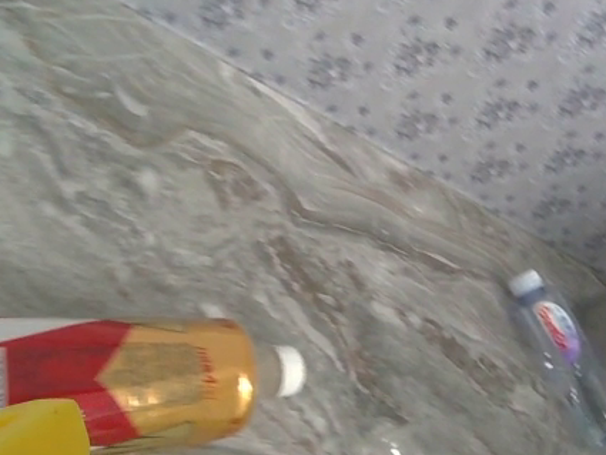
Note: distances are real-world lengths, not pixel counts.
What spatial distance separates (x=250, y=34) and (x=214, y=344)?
1.083 ft

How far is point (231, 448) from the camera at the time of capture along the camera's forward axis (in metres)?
0.337

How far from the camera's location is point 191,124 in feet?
1.493

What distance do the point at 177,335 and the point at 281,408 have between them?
0.118m

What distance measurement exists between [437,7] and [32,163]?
350 millimetres

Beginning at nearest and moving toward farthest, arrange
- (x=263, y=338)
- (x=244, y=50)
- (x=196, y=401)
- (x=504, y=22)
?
(x=196, y=401)
(x=263, y=338)
(x=504, y=22)
(x=244, y=50)

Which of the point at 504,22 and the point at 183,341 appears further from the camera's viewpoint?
the point at 504,22

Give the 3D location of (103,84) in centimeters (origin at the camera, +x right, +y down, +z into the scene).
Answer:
(-14.6, -10.5, 42.4)

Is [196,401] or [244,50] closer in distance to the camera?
[196,401]

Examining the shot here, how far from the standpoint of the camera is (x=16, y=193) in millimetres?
345

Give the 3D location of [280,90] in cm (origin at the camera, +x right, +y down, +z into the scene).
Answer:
(-2.1, -13.3, 54.6)

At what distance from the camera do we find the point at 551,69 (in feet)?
1.734

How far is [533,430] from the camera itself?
1.637 ft

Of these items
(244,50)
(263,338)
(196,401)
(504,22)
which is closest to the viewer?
(196,401)

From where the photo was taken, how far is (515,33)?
1.642ft

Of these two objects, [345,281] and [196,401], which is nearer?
[196,401]

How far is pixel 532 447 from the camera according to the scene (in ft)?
1.594

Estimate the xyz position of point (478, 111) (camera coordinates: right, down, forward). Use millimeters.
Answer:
(185, -122, 576)

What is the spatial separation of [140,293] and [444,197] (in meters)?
0.375

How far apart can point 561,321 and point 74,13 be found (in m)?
0.506

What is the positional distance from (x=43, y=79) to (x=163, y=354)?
0.234 metres

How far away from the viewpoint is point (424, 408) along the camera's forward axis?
1.437 feet

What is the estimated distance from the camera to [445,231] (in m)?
0.585
